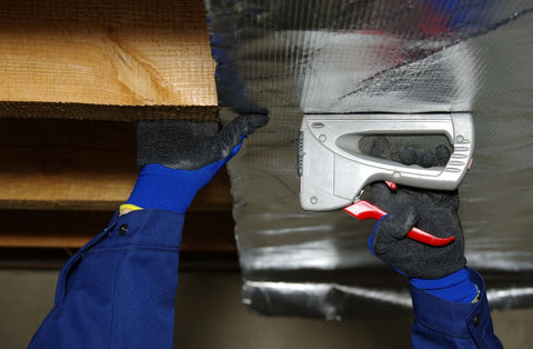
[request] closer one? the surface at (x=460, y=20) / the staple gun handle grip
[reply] the surface at (x=460, y=20)
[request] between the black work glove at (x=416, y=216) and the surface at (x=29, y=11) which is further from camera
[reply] the black work glove at (x=416, y=216)
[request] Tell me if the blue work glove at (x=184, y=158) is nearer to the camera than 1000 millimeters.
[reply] yes
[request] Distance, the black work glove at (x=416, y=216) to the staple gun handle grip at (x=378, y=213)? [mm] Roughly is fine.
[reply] 40 millimeters
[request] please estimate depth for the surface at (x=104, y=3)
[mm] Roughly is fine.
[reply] 424 millimeters
